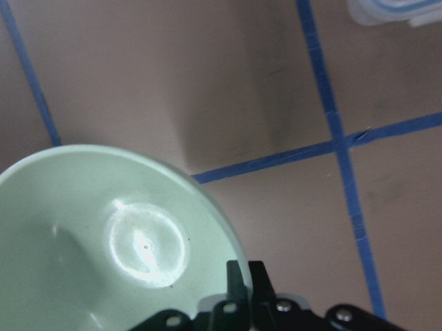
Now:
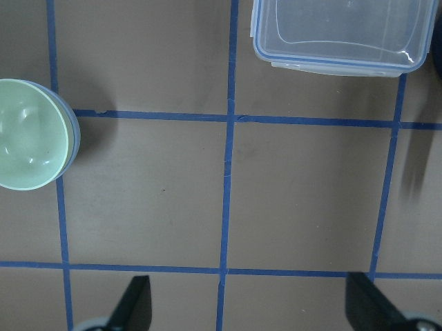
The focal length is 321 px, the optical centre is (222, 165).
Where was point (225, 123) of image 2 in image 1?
[333, 155]
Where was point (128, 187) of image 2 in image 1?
hidden
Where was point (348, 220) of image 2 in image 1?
out of view
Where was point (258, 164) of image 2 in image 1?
[414, 206]
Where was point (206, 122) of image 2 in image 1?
[299, 162]
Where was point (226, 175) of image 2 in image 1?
[359, 238]
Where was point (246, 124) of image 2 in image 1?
[371, 145]
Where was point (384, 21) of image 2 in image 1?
out of view
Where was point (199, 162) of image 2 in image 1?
[306, 228]
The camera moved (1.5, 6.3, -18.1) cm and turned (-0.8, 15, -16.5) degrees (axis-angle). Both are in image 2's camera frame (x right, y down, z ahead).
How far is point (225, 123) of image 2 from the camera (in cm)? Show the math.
Match in image 1: (333, 155)
Lens distortion: small
Corrected for the turn = (333, 155) rotated by (0.8, -15, 16.5) degrees = (245, 170)
Shift in y = 170 - 123 = 47 px
Pixels from centre = 170 - 165 = 5 px
Depth = (focal length × move down - pixels from centre × move ahead) / shift = (321 × 6.3 - 5 × (-18.1)) / 47 = (2022.3 - (-90.5)) / 47 = 2112.8 / 47 = 45.0 cm
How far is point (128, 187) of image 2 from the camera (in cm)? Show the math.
Match in image 1: hidden, so can't triangulate
Estimated depth ≈ 47.7 cm
